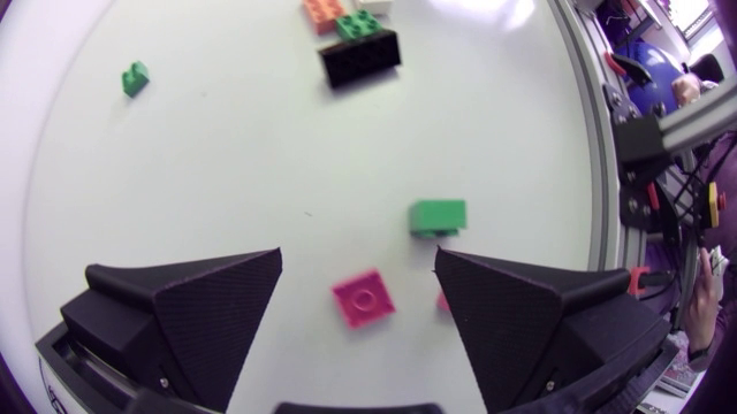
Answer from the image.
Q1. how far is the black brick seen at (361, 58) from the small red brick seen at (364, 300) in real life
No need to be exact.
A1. Around 17 cm

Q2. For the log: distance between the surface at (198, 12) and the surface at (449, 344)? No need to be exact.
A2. Around 44 cm

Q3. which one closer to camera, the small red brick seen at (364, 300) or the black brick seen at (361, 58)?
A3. The small red brick

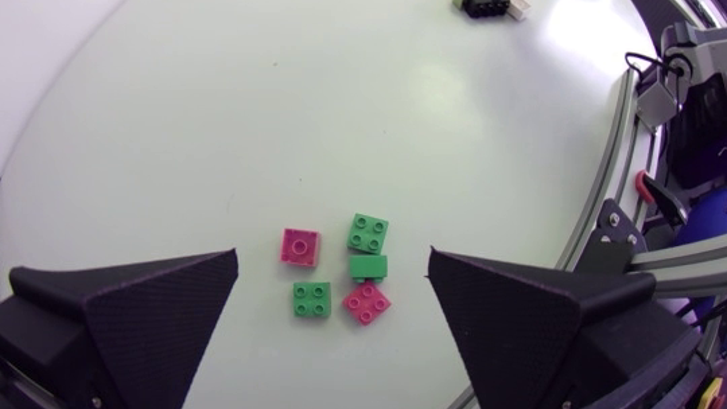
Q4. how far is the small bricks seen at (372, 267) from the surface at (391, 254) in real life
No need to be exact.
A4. Around 4 cm

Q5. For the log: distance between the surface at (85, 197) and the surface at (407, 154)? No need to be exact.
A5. Around 44 cm

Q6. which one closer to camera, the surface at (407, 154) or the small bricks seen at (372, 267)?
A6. The small bricks seen at (372, 267)

